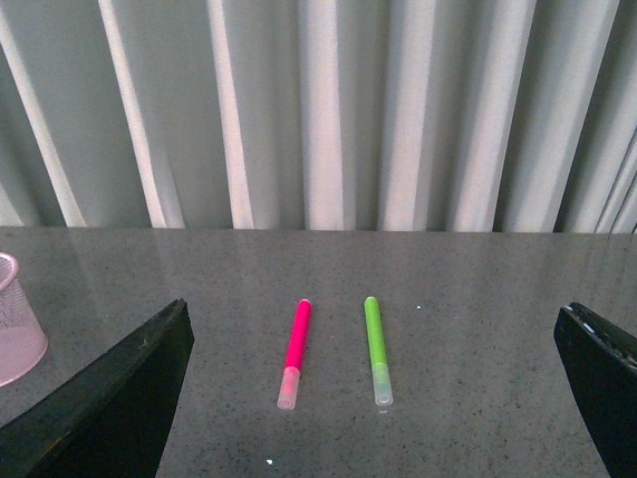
> Horizontal and vertical move so the jaws point at the green marker?
[A] right by 3.8 centimeters, then down by 26.4 centimeters
[B] left by 3.8 centimeters, then down by 26.4 centimeters
[C] right by 3.8 centimeters, then up by 26.4 centimeters
[D] left by 3.8 centimeters, then up by 26.4 centimeters
A
> Horizontal and vertical move so the jaws point at the pink pen?
[A] right by 4.2 centimeters, then up by 26.3 centimeters
[B] left by 4.2 centimeters, then down by 26.3 centimeters
[C] right by 4.2 centimeters, then down by 26.3 centimeters
[D] left by 4.2 centimeters, then up by 26.3 centimeters
B
> How far in the gripper's pointing direction does the green marker lie beyond the fingertips?
[A] 6.8 centimeters
[B] 15.6 centimeters
[C] 10.3 centimeters
[D] 23.6 centimeters
D
